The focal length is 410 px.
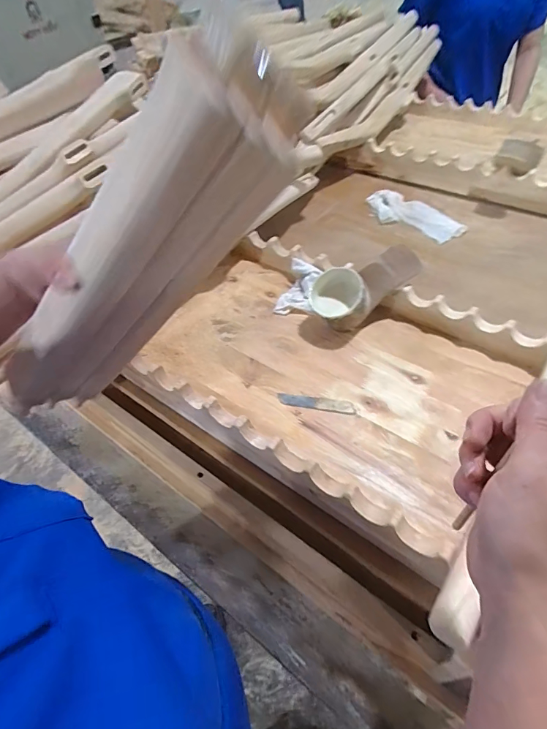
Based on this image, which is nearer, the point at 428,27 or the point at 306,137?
the point at 306,137

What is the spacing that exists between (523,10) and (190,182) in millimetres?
1617

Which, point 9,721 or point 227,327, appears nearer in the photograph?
point 9,721

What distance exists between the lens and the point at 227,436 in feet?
1.679

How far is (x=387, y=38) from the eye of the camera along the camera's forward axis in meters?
1.216

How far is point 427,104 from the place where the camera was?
1162 millimetres

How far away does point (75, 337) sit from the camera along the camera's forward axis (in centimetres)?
34.9

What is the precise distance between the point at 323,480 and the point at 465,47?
1542 mm

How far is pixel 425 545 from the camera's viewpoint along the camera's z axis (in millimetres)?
392

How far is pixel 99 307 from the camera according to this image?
0.328 meters

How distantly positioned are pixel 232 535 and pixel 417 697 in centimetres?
30.2

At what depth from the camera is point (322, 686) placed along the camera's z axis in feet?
1.653

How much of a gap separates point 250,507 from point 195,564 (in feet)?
0.437

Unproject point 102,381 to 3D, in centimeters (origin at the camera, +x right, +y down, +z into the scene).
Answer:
(-19.2, 1.9, 44.8)

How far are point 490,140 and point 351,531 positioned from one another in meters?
1.061

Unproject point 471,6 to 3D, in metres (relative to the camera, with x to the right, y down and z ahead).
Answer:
(0.577, -1.048, 1.276)

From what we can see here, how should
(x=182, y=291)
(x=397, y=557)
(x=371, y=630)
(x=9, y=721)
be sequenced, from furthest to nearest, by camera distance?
(x=371, y=630) > (x=397, y=557) > (x=182, y=291) > (x=9, y=721)

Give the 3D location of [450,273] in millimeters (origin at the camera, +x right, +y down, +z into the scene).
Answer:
(318, -163, 764)

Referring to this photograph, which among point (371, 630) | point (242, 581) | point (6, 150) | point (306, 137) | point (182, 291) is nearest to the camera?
point (182, 291)

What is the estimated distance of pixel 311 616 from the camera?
54.2 cm

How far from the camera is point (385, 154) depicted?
3.192ft

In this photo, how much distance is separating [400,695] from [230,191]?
1.883 ft
